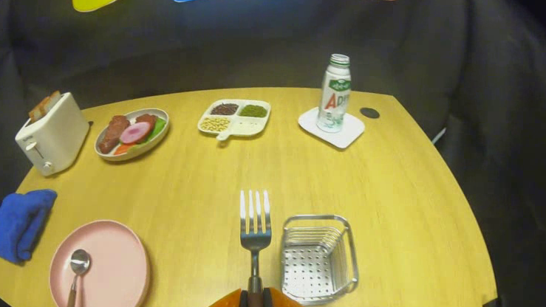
Q1. is the pink plate seen at (111, 277) nearer to camera compared to the counter seen at (191, 181)
(yes/no)
A1. Yes.

Q2. Which is further into the scene, the white coaster seen at (343, 138) or the spot at pixel (99, 212)?
A2. Measured from the camera, the farther of the white coaster seen at (343, 138) and the spot at pixel (99, 212) is the white coaster seen at (343, 138).

Q3. In terms of depth, which comes first from the camera: the spot at pixel (190, 201) or the spot at pixel (440, 283)?
A3. Looking at the spot at pixel (190, 201) and the spot at pixel (440, 283), the camera sits closer to the spot at pixel (440, 283).

Q4. distance camera the spot at pixel (299, 224)
Report lengths in cm.
A4. The spot at pixel (299, 224) has a depth from the camera of 33.7 centimeters.

Q5. From this vantage point, how far off is the spot at pixel (151, 68) in cm?
A5. In camera coordinates, the spot at pixel (151, 68) has a depth of 61.1 centimeters.

